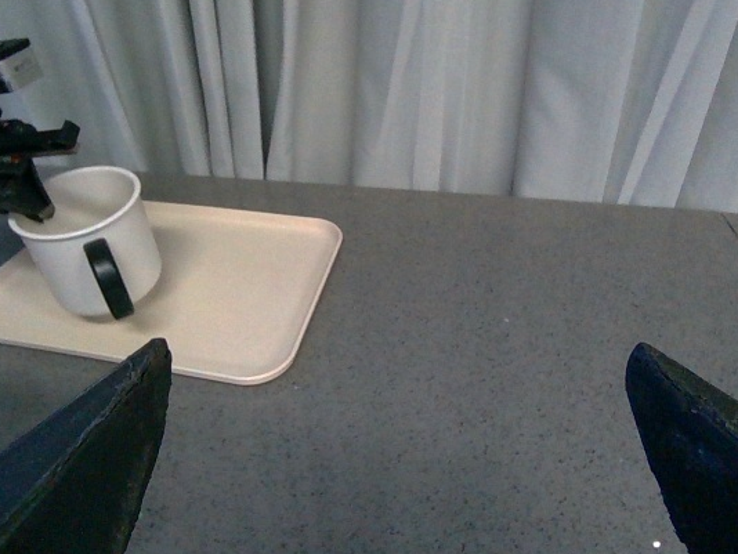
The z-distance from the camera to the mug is 401 millimeters.
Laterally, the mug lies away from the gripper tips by 199 millimeters to the left.
